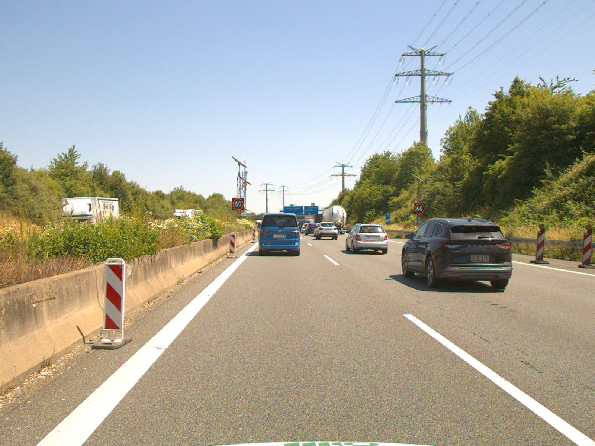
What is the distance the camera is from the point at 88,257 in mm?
9158

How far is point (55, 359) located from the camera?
6.29 m

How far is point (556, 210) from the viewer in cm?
3635

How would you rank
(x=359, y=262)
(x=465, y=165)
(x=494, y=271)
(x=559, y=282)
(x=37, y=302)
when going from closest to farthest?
(x=37, y=302)
(x=494, y=271)
(x=559, y=282)
(x=359, y=262)
(x=465, y=165)

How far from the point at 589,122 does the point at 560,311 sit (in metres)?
37.3

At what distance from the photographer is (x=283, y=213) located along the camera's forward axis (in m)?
26.8

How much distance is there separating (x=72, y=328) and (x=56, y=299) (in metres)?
0.50

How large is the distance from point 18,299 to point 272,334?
10.9 feet

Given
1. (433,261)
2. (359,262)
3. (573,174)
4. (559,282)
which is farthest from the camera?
(573,174)

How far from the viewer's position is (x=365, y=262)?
2235 cm

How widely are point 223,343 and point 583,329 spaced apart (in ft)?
16.8

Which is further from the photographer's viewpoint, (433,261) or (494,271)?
(433,261)

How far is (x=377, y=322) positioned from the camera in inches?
359

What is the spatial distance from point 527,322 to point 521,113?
42530 millimetres

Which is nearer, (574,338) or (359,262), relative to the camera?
(574,338)

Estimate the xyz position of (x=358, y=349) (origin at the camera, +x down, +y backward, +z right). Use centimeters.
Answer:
(146, -725, 73)

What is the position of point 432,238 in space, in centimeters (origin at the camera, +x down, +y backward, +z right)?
(35, -1471, 331)

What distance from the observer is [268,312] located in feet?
33.1

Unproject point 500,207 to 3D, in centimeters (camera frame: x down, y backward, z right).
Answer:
(-122, -5056, 1709)

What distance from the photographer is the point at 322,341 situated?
25.2 ft

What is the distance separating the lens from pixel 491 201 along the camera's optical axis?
5333 centimetres

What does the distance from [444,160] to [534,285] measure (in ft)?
199

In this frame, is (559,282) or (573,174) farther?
(573,174)
